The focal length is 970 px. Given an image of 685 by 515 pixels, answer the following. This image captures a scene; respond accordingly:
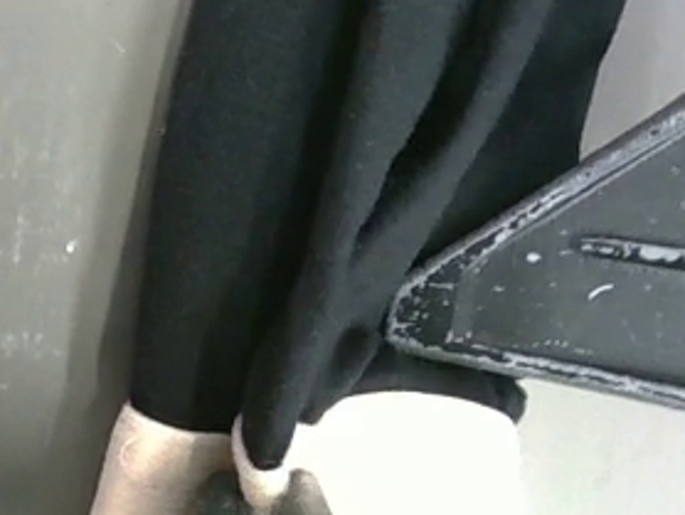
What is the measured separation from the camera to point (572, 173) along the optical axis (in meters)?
0.162

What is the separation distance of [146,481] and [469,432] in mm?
57

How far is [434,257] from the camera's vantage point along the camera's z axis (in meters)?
0.161

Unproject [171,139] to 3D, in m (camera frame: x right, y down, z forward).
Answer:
(-0.025, -0.017, 0.139)

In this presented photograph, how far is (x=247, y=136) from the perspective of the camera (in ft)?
0.461

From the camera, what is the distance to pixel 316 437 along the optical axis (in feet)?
0.480

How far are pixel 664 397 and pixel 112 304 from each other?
0.089 m

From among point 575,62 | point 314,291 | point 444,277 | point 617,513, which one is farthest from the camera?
point 617,513

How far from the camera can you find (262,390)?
13.6cm

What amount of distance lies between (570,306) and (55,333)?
0.278 ft

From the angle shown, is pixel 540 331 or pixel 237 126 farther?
pixel 540 331

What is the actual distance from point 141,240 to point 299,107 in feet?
0.099

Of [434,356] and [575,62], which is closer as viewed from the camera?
[434,356]

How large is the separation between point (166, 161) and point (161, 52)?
15 millimetres

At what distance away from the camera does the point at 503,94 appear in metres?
0.166

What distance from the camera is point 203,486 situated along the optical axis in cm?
13.4

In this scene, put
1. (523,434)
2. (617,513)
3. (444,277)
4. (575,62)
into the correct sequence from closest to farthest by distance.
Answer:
(444,277)
(575,62)
(523,434)
(617,513)

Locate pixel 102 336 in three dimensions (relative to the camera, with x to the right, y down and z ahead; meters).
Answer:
(-0.035, 0.011, 0.136)

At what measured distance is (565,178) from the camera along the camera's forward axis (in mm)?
162

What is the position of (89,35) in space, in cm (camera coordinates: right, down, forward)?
(-3.4, -3.0, 13.1)

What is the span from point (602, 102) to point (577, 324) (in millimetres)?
89

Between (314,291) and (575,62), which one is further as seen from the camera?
(575,62)

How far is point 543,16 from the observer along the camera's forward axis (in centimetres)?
17.0
